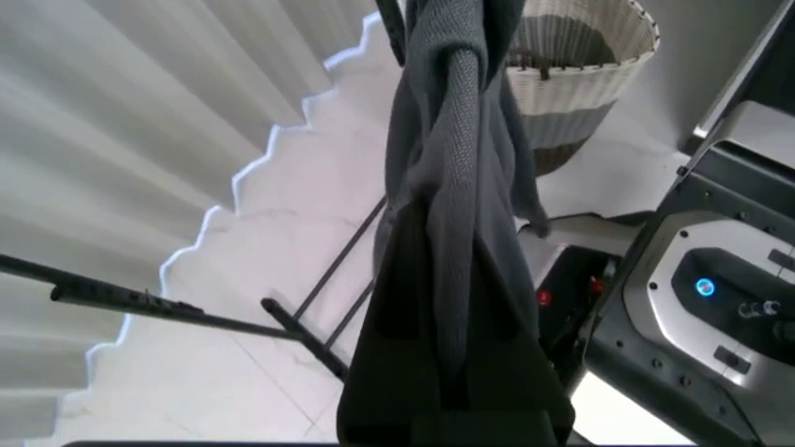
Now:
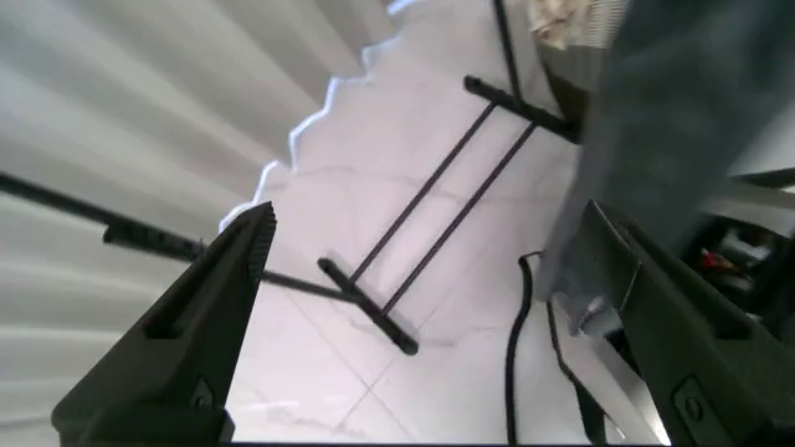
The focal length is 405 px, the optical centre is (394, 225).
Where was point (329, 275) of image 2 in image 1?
[273, 314]
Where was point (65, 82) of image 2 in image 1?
[0, 139]
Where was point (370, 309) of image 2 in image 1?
[313, 346]
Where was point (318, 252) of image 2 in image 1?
[261, 293]
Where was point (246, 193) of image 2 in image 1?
[188, 237]
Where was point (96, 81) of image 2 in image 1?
[34, 137]
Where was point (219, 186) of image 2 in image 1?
[160, 232]
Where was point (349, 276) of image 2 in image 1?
[292, 314]
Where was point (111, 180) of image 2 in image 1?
[46, 231]
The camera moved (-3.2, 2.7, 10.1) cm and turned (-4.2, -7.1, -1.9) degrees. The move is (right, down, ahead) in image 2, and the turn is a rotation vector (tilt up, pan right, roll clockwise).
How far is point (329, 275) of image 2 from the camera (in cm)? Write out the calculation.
Same point in image 1: (273, 314)
Lens distortion: small
Corrected for the turn = (273, 314) rotated by (4.2, 7.1, 1.9) degrees = (325, 278)
Disparity in x = 325 - 329 = -4 px, too small to triangulate
Depth by eye ≈ 118.2 cm
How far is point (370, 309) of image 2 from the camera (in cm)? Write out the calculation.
Same point in image 1: (313, 346)
Lens distortion: small
Corrected for the turn = (313, 346) rotated by (4.2, 7.1, 1.9) degrees = (362, 311)
Disparity in x = 362 - 370 = -8 px, too small to triangulate
Depth by eye ≈ 110.3 cm
